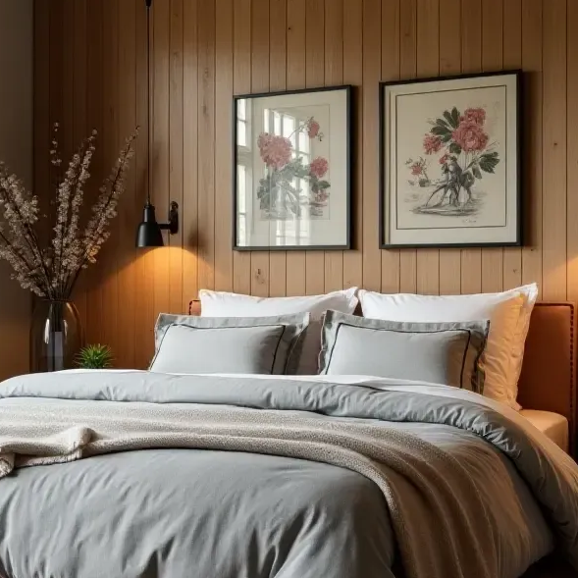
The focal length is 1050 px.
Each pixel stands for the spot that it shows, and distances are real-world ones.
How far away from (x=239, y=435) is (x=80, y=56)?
10.1 ft

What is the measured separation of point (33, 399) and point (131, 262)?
1.53 m

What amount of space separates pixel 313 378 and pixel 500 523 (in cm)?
95

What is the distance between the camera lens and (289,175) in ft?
15.7

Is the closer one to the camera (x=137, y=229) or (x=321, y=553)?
(x=321, y=553)

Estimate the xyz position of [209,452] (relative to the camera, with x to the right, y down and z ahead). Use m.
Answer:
(-0.20, 0.42, 2.69)

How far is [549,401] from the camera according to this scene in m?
4.13

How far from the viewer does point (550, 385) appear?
413 centimetres

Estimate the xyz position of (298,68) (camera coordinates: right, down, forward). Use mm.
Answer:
(44, -1001, 4744)

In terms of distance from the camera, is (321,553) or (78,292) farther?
(78,292)

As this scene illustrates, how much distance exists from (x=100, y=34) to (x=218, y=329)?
1878 mm

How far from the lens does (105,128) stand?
17.2 ft

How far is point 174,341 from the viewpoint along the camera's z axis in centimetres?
426

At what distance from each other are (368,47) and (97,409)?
84.1 inches

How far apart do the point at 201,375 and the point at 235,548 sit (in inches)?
55.1

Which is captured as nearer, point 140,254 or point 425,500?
point 425,500

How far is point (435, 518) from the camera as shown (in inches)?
99.4

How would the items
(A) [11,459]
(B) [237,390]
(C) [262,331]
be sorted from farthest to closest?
(C) [262,331] → (B) [237,390] → (A) [11,459]

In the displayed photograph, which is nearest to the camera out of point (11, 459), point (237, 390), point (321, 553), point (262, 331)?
point (321, 553)

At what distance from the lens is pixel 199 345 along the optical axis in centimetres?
417

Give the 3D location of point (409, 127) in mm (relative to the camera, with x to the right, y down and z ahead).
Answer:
(516, -692, 4484)

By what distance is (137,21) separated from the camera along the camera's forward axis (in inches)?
202

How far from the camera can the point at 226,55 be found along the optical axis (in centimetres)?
492
